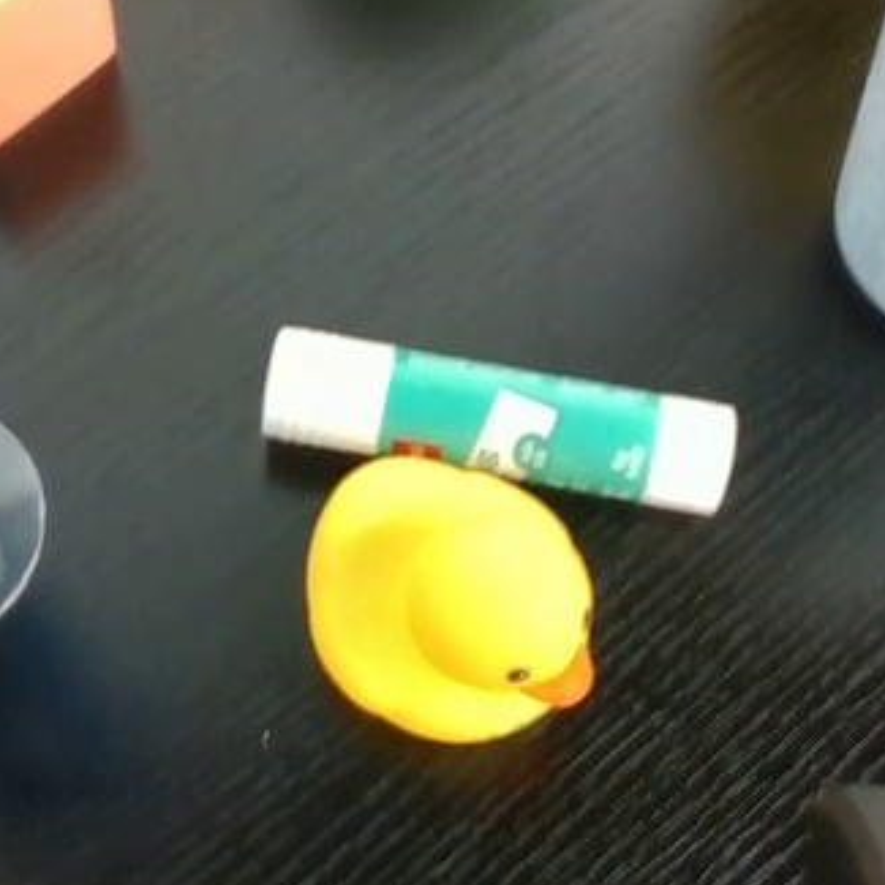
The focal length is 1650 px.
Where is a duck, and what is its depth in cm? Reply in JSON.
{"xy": [450, 589], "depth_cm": 25.8}
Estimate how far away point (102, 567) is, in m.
0.301
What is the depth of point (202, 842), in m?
0.278
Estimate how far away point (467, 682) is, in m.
0.264
